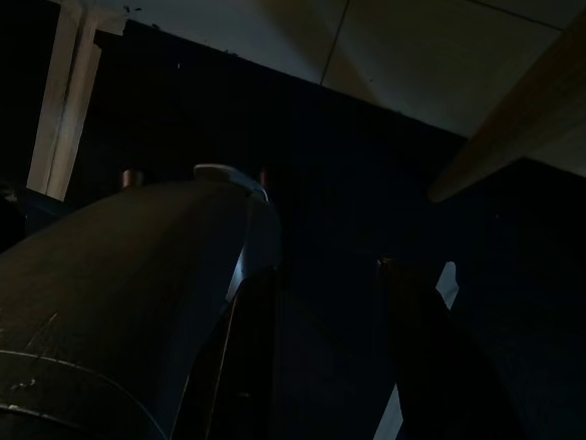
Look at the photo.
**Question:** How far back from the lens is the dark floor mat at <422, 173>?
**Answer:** The estimated depth of the dark floor mat at <422, 173> from the camera is 611 millimetres.

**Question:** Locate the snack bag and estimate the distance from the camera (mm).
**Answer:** I don't see a snack bag.

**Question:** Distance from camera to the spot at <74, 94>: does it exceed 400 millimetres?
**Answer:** Yes

